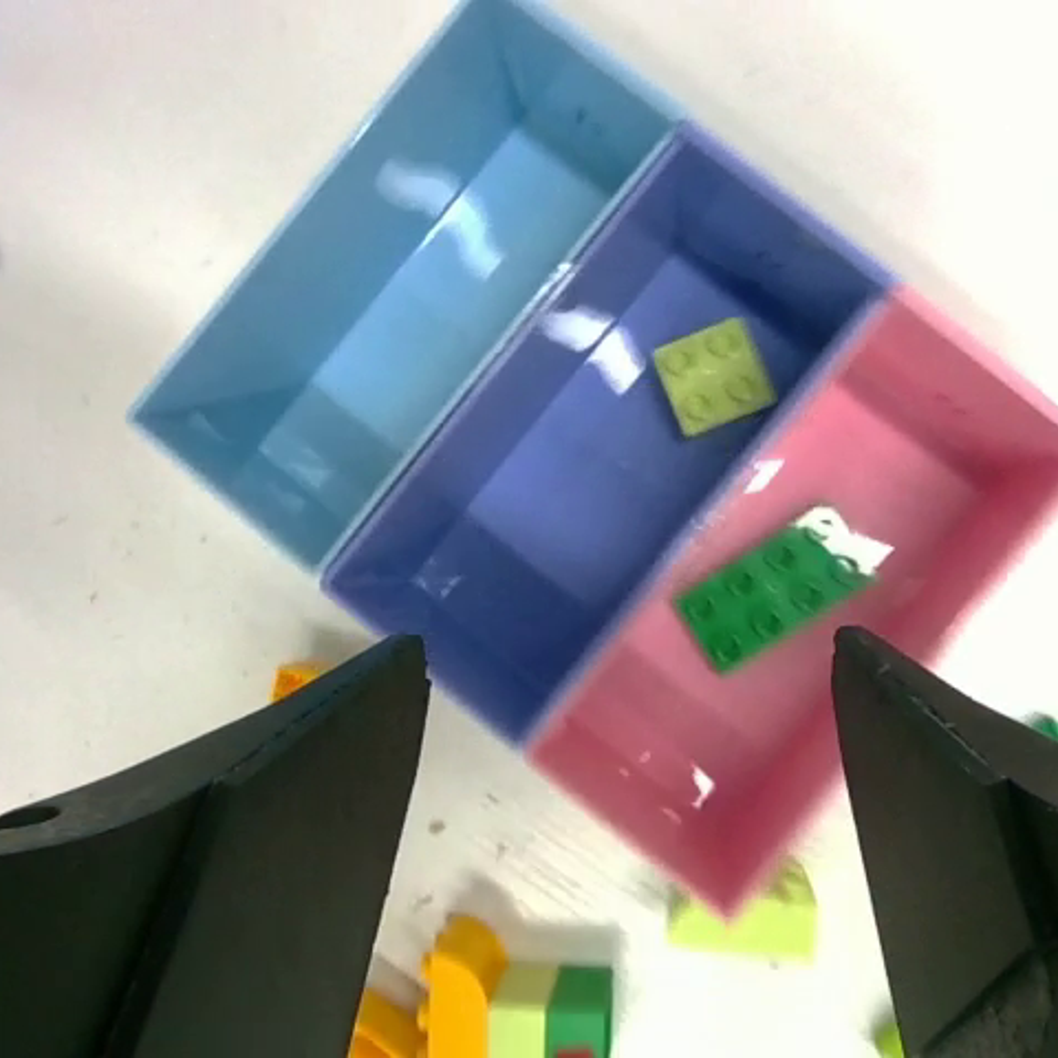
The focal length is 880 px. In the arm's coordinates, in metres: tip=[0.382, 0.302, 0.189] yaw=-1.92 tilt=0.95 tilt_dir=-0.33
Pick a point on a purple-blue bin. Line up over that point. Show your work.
Purple-blue bin: at (519, 538)
Where the gripper would land: (659, 624)
Gap right in the image ≈ -0.050 m
Gap up in the image ≈ 0.031 m
Image right, in the arm's axes = (cos(yaw), sin(yaw)) = (cos(-1.92), sin(-1.92)) = (-0.342, -0.940)
Image up, in the arm's axes = (-sin(yaw), cos(yaw)) = (0.940, -0.342)
Move = gap right * image right + gap up * image up = -0.050 * (-0.342, -0.940) + 0.031 * (0.940, -0.342) = (0.046, 0.036) m
Target = tip + move = (0.382, 0.302) + (0.046, 0.036) = (0.428, 0.338) m
Distance to move = sqrt(0.046^2 + 0.036^2) = 0.058 m
Lined up already (within 0.02 m)? 0.058 >= 0.02, so no
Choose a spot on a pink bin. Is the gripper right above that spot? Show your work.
Pink bin: at (942, 457)
Where the gripper would land: (659, 624)
Gap right in the image ≈ 0.099 m
Gap up in the image ≈ 0.057 m
Image right, in the arm's axes = (cos(yaw), sin(yaw)) = (cos(-1.92), sin(-1.92)) = (-0.342, -0.940)
Image up, in the arm's axes = (-sin(yaw), cos(yaw)) = (0.940, -0.342)
Move = gap right * image right + gap up * image up = 0.099 * (-0.342, -0.940) + 0.057 * (0.940, -0.342) = (0.020, -0.113) m
Target = tip + move = (0.382, 0.302) + (0.020, -0.113) = (0.402, 0.189) m
Distance to move = sqrt(0.020^2 + (-0.113)^2) = 0.115 m
Lined up (within 0.02 m)? 0.115 >= 0.02, so no
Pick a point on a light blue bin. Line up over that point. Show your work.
Light blue bin: at (378, 303)
Where the gripper would land: (659, 624)
Gap right in the image ≈ -0.101 m
Gap up in the image ≈ 0.116 m
Image right, in the arm's axes = (cos(yaw), sin(yaw)) = (cos(-1.92), sin(-1.92)) = (-0.342, -0.940)
Image up, in the arm's axes = (-sin(yaw), cos(yaw)) = (0.940, -0.342)
Move = gap right * image right + gap up * image up = -0.101 * (-0.342, -0.940) + 0.116 * (0.940, -0.342) = (0.144, 0.055) m
Target = tip + move = (0.382, 0.302) + (0.144, 0.055) = (0.526, 0.357) m
Distance to move = sqrt(0.144^2 + 0.055^2) = 0.154 m
Lined up already (within 0.02 m)? 0.154 >= 0.02, so no
